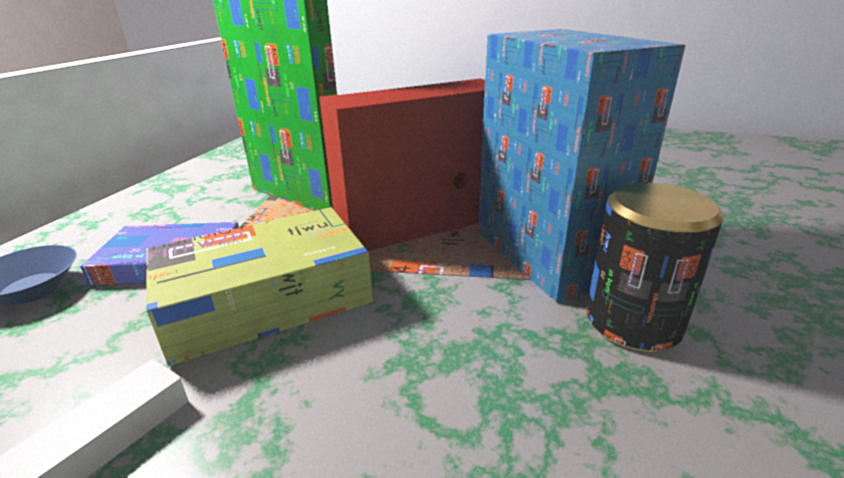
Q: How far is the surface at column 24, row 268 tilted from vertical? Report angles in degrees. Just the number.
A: 43
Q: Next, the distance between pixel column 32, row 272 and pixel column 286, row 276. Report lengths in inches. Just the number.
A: 11
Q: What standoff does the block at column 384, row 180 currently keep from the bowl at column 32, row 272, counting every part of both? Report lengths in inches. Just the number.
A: 10
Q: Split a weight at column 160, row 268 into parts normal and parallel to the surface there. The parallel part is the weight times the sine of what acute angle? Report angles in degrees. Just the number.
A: 0
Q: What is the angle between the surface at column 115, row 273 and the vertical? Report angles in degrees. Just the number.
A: 0
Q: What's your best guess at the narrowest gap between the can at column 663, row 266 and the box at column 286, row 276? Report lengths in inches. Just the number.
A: 7
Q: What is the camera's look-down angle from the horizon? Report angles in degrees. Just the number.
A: 29
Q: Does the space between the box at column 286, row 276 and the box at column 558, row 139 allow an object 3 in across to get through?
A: yes
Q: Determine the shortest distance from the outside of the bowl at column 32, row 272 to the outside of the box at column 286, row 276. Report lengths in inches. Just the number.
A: 3
